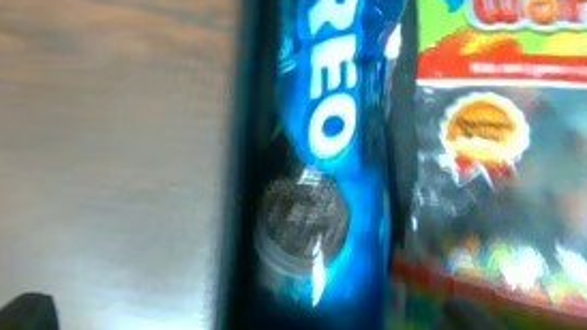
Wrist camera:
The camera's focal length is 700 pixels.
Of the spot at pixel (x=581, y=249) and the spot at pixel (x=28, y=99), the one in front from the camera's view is the spot at pixel (x=581, y=249).
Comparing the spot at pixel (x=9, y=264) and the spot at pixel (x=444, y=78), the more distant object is the spot at pixel (x=9, y=264).
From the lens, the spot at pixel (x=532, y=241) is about 8 inches away.
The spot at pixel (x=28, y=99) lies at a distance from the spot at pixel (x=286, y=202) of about 4 inches.
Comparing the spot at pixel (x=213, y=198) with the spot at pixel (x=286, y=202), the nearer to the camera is the spot at pixel (x=286, y=202).
